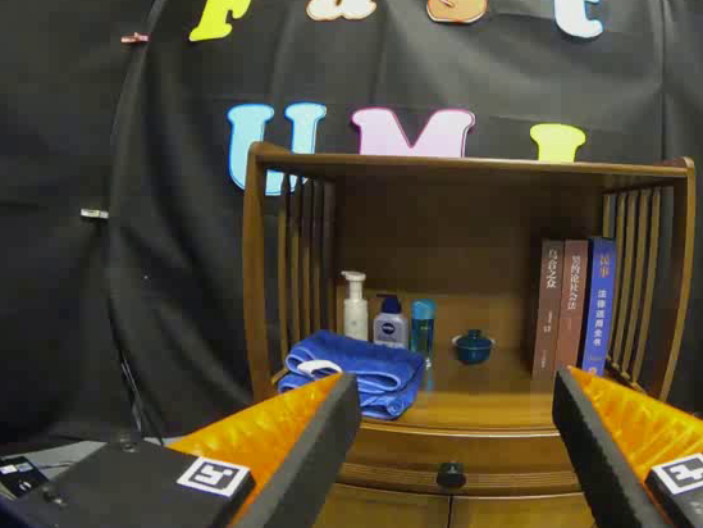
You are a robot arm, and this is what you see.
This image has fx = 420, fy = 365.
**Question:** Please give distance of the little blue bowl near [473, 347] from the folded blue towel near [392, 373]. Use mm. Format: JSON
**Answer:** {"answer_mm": 200}

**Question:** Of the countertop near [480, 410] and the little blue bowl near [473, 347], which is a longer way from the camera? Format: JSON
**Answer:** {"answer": "little blue bowl"}

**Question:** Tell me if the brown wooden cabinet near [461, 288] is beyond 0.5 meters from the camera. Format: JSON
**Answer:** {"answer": true}

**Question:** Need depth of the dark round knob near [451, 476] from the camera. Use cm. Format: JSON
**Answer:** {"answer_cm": 47.9}

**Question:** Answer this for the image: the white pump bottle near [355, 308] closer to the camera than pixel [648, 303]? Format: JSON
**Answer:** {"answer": false}

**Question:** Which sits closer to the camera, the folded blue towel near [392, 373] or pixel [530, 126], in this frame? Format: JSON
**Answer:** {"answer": "folded blue towel near [392, 373]"}

